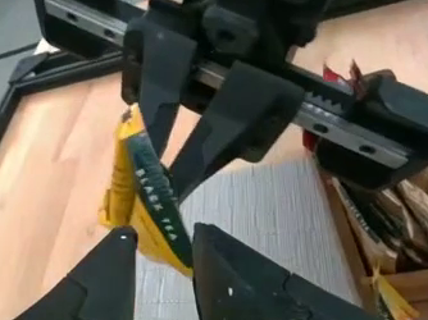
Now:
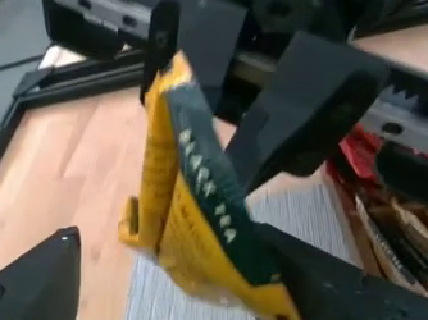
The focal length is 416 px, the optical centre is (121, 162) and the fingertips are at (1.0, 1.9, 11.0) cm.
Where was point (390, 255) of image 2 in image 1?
[358, 218]
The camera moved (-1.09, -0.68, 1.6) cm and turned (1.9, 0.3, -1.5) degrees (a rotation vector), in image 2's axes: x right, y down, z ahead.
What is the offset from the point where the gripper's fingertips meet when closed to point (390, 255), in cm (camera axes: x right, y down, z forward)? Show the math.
Same point in image 1: (358, 218)
Lens distortion: small
Corrected for the turn = (358, 218) rotated by (-1.9, -0.3, 1.5) degrees = (355, 238)
Parallax in x = 355 - 390 = -35 px
Pixels from centre = 355 - 121 = 234 px
Depth = (focal length * move right - pixels from centre * move ahead) / parallax = (416 * (-1.09) - 234 * 1.6) / (-35) = (-453.44 - 374.4) / (-35) = -827.84 / (-35) = 23.7 cm
Right of the camera = (x - centre x) * depth / focal length = (390 - 121) * 23.7 / 416 = 15.3 cm
Down from the camera = (y - centre y) * depth / focal length = (255 - 162) * 23.7 / 416 = 5.3 cm
Offset = (right, down, depth) - fingertips = (15.3, 5.3, 23.7) - (1.0, 1.9, 11.0) = (14.3, 3.4, 12.7) cm
Is that point where the fingertips would close? no
